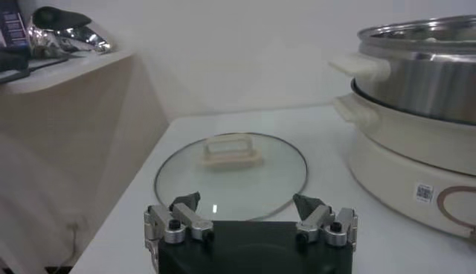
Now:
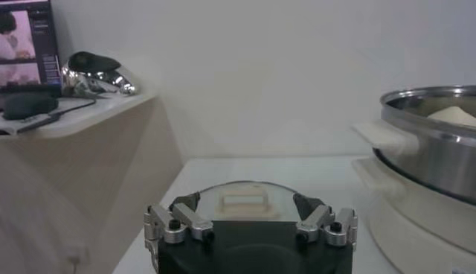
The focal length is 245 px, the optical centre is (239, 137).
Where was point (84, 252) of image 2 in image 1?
[81, 218]
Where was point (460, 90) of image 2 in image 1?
[435, 23]
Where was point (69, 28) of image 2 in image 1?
out of view
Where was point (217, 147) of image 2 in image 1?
[202, 104]
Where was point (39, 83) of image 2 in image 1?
[4, 45]
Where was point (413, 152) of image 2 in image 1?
[386, 76]
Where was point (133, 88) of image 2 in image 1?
[108, 46]
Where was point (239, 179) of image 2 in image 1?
[224, 133]
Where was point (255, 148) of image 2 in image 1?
[240, 103]
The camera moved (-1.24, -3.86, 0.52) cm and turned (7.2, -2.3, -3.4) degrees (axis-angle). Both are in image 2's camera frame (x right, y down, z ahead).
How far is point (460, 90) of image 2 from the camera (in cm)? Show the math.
Match in image 1: (435, 23)
Lens distortion: small
Corrected for the turn = (435, 23) rotated by (-7.2, 2.3, 3.4) degrees = (447, 67)
Disparity in y = 67 - 90 = -23 px
Pixels from centre = 67 - 137 = -70 px
Depth = (focal length * move down - pixels from centre * move ahead) / disparity = (245 * (-3.86) - (-70) * 0.52) / (-23) = (-945.7 - (-36.4)) / (-23) = -909.3 / (-23) = 39.5 cm
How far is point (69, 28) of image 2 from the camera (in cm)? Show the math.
Match in image 1: out of view, so can't triangulate
Depth ~ 64.7 cm
